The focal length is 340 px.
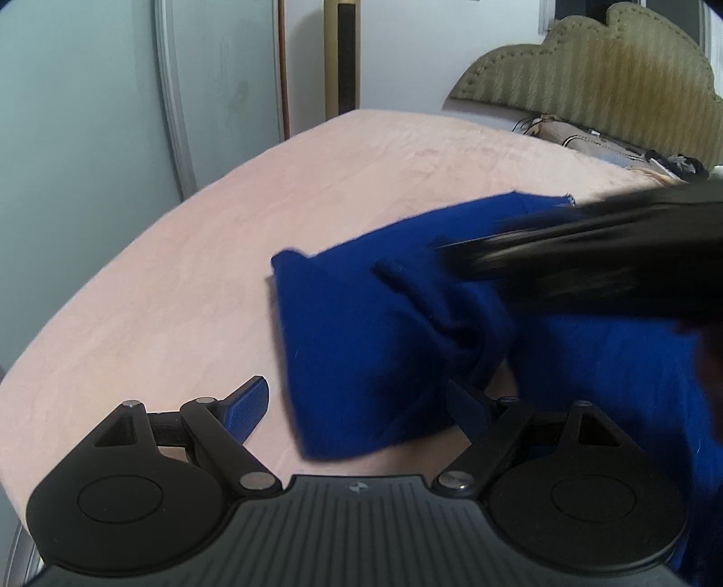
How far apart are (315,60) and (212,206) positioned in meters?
1.279

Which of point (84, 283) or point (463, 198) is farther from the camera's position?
point (84, 283)

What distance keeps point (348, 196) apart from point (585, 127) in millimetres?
1486

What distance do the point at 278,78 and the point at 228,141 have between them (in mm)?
520

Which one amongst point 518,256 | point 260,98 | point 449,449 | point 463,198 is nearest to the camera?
point 518,256

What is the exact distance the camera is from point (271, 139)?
1272mm

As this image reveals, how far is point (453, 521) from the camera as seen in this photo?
1.94 inches

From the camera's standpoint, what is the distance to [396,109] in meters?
1.294

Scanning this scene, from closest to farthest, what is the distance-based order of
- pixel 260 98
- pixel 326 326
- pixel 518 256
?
pixel 518 256 < pixel 326 326 < pixel 260 98

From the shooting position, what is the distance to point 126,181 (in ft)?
1.933

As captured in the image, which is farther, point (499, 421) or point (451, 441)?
point (451, 441)

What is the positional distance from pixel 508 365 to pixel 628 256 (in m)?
0.112

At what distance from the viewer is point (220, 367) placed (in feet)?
0.556

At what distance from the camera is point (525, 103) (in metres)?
1.138

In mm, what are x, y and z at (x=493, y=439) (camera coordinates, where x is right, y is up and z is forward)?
(34, -34, 74)

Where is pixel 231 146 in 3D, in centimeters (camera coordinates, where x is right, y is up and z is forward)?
(-41.9, 51.3, 97.7)

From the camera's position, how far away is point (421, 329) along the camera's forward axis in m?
0.175

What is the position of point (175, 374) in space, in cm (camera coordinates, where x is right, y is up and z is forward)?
(-10.1, -4.0, 16.4)

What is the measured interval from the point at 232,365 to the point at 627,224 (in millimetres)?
185

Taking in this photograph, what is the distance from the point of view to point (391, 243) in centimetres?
25.1

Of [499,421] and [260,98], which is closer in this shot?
[499,421]

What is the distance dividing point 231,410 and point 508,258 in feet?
0.351

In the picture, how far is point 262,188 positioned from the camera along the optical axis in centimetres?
34.2
